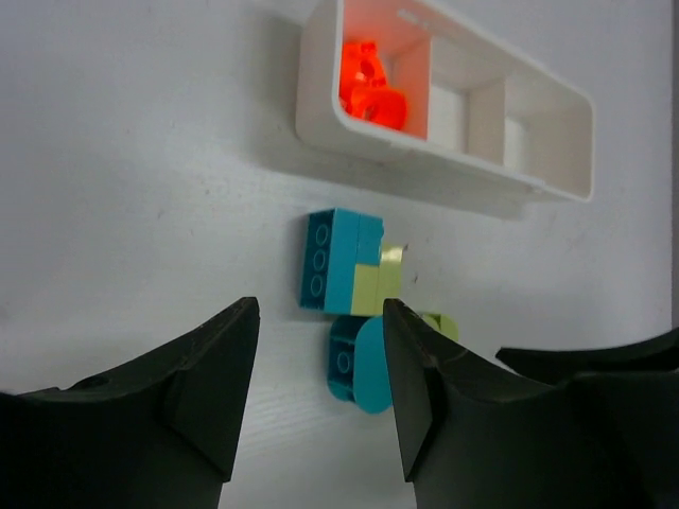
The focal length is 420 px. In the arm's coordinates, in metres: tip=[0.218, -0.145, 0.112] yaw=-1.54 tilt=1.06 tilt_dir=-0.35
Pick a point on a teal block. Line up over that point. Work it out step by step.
Teal block: at (371, 227)
Going straight down, the gripper lands at: (225, 297)
Gap right in the picture: about 0.083 m
Gap up in the picture: about 0.042 m
Picture right, in the arm's axes = (cos(yaw), sin(yaw)) = (cos(-1.54), sin(-1.54)) = (0.031, -1.000)
Picture up, in the arm's axes = (-sin(yaw), cos(yaw)) = (1.000, 0.031)
Move = gap right * picture right + gap up * picture up = 0.083 * (0.031, -1.000) + 0.042 * (1.000, 0.031) = (0.045, -0.082) m
Goal = tip + move = (0.218, -0.145) + (0.045, -0.082) = (0.263, -0.227) m
Distance to move = sqrt(0.045^2 + (-0.082)^2) = 0.094 m
Lined up before moving (within 0.02 m)? 0.094 >= 0.02, so no
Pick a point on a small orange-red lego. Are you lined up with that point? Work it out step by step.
Small orange-red lego: at (368, 100)
Going straight down, the gripper lands at: (225, 297)
Gap right in the picture: about 0.083 m
Gap up in the picture: about 0.127 m
Picture right, in the arm's axes = (cos(yaw), sin(yaw)) = (cos(-1.54), sin(-1.54)) = (0.031, -1.000)
Picture up, in the arm's axes = (-sin(yaw), cos(yaw)) = (1.000, 0.031)
Move = gap right * picture right + gap up * picture up = 0.083 * (0.031, -1.000) + 0.127 * (1.000, 0.031) = (0.130, -0.079) m
Goal = tip + move = (0.218, -0.145) + (0.130, -0.079) = (0.348, -0.224) m
Distance to move = sqrt(0.130^2 + (-0.079)^2) = 0.152 m
Lined up (within 0.02 m)? 0.152 >= 0.02, so no
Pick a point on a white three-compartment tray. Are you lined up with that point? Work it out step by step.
White three-compartment tray: at (491, 116)
Going straight down, the gripper lands at: (225, 297)
Gap right in the picture: about 0.206 m
Gap up in the picture: about 0.143 m
Picture right, in the arm's axes = (cos(yaw), sin(yaw)) = (cos(-1.54), sin(-1.54)) = (0.031, -1.000)
Picture up, in the arm's axes = (-sin(yaw), cos(yaw)) = (1.000, 0.031)
Move = gap right * picture right + gap up * picture up = 0.206 * (0.031, -1.000) + 0.143 * (1.000, 0.031) = (0.149, -0.202) m
Goal = tip + move = (0.218, -0.145) + (0.149, -0.202) = (0.367, -0.347) m
Distance to move = sqrt(0.149^2 + (-0.202)^2) = 0.251 m
Lined up (within 0.02 m)? 0.251 >= 0.02, so no
